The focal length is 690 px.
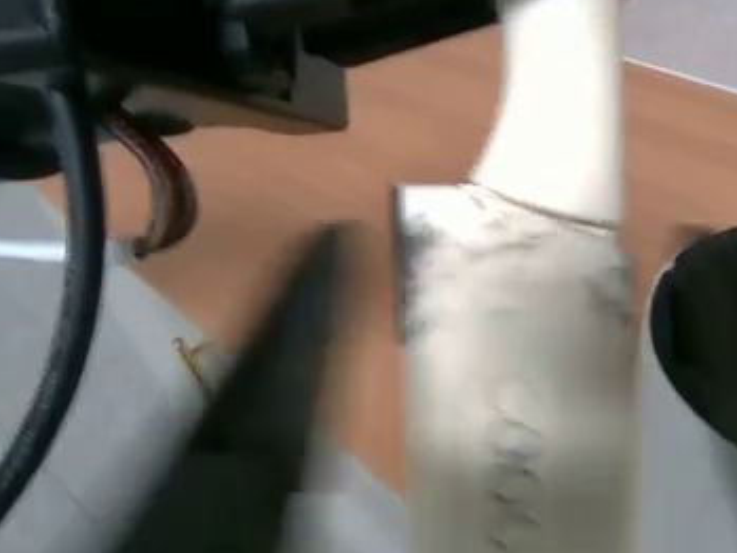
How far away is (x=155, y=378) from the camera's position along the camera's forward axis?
3.988 feet

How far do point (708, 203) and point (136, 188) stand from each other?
628 mm

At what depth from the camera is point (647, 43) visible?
80.0cm

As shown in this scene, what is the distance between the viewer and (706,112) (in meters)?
0.74

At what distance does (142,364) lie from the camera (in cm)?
119.0

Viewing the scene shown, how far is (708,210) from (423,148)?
1.101 feet

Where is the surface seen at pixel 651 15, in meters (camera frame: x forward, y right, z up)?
(0.774, 0.335, 0.311)

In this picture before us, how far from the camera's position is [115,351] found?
1.15 meters

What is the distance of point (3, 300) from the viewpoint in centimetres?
100.7

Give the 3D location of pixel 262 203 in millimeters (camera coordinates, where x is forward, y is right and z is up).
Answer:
(796, -114, 81)

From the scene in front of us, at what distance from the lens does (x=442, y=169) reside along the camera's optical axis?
2.521ft

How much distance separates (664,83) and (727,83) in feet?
0.25

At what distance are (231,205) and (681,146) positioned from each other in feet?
1.64

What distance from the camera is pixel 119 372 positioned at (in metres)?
1.17

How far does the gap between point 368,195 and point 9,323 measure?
0.57 metres

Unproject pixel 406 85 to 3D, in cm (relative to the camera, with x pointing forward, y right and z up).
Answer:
(93.6, 5.3, 26.0)

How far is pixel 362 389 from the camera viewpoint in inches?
20.82

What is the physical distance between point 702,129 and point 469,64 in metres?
0.35
